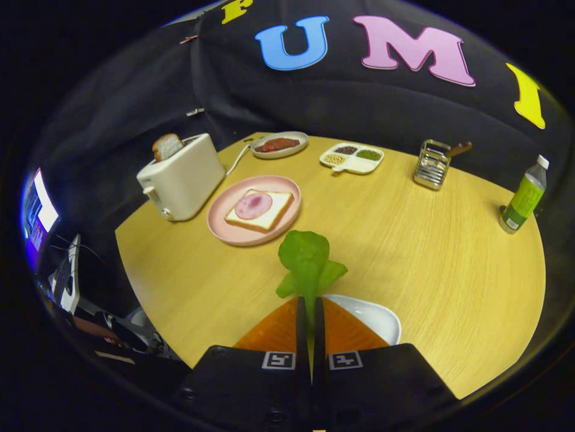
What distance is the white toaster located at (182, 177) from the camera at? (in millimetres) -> 385 millimetres
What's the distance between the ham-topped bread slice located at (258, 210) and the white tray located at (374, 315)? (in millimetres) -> 277 millimetres
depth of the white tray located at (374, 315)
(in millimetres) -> 197 millimetres
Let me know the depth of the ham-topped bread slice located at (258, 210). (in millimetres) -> 364 millimetres
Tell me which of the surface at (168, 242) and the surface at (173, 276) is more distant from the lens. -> The surface at (168, 242)
